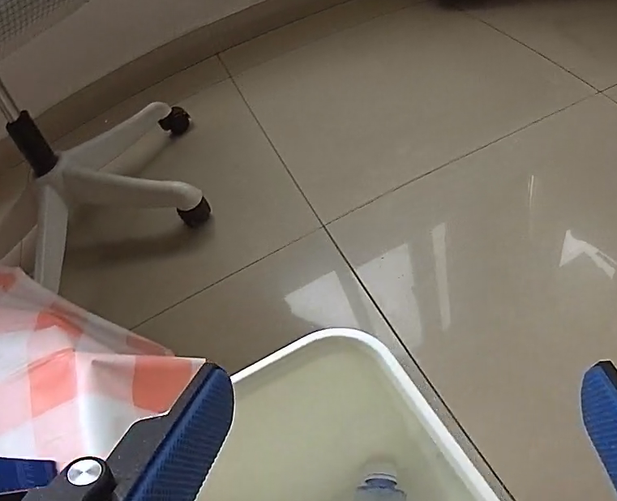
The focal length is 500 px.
measured distance the surface at (460, 134) to the surface at (447, 94):
12.9 centimeters
measured distance the surface at (376, 276) to the surface at (430, 163):
23.5 centimeters
measured distance the surface at (143, 104) to the surface at (39, 32):
73.7 centimeters
farther-by the surface at (376, 276) vs the surface at (39, 32):
19.7 centimeters
camera range to the surface at (294, 293):
70.6 centimeters
the surface at (143, 104) depth:
120.9 centimeters
measured depth of the surface at (460, 134):
82.3 centimeters
